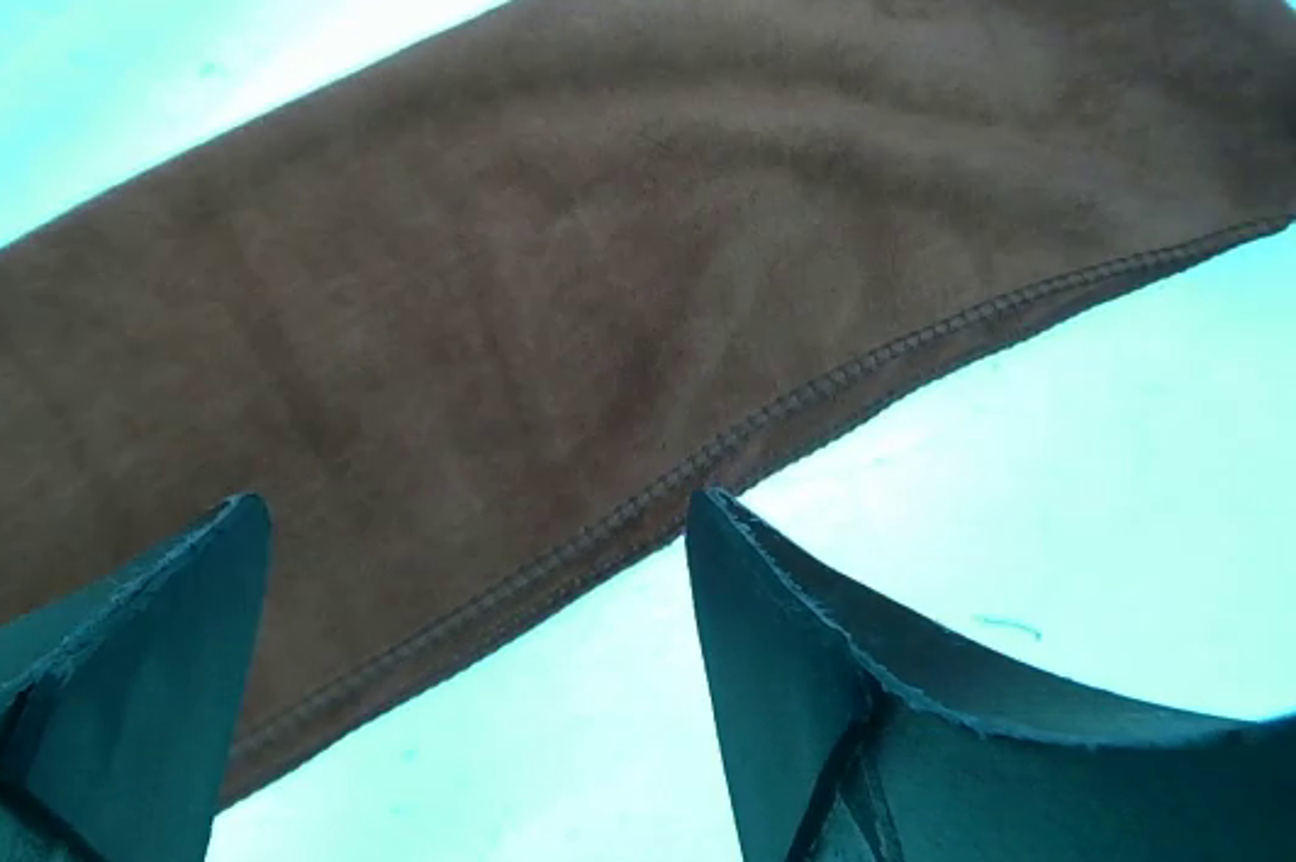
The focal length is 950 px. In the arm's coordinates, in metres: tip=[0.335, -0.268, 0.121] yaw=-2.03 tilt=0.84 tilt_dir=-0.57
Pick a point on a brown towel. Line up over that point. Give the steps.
Brown towel: pixel (600, 254)
Spot straight below the gripper: (444, 436)
Error right in the picture ≈ 0.042 m
Error up in the picture ≈ 0.050 m
Picture right, in the arm's axes = (cos(yaw), sin(yaw)) = (cos(-2.03), sin(-2.03)) = (-0.443, -0.896)
Picture up, in the arm's axes = (-sin(yaw), cos(yaw)) = (0.896, -0.443)
Move = error right × picture right + error up × picture up = 0.042 × (-0.443, -0.896) + 0.050 × (0.896, -0.443) = (0.026, -0.060) m
Goal = tip + move = (0.335, -0.268) + (0.026, -0.060) = (0.361, -0.328) m
Distance to move = √(0.026² + (-0.060)²) = 0.065 m
Lined up already (within 0.02 m)? 0.065 ≥ 0.02, so no
